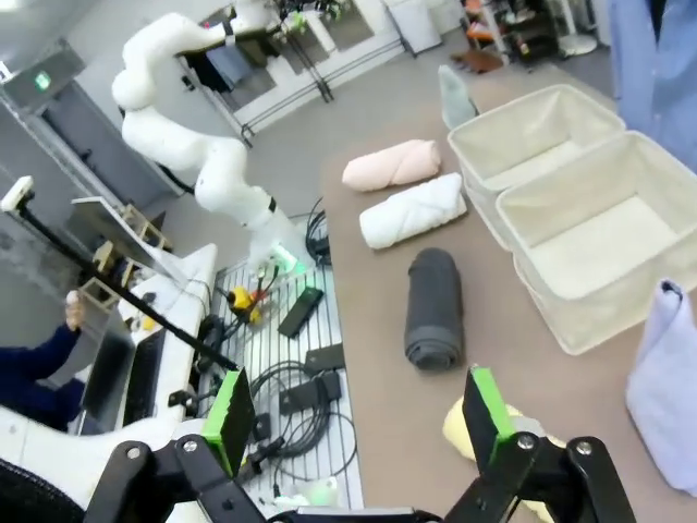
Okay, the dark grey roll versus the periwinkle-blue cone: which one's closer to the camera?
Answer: the periwinkle-blue cone
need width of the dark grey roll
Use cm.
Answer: 8.6 centimetres
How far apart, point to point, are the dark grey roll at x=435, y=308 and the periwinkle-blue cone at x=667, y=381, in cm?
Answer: 33.6 centimetres
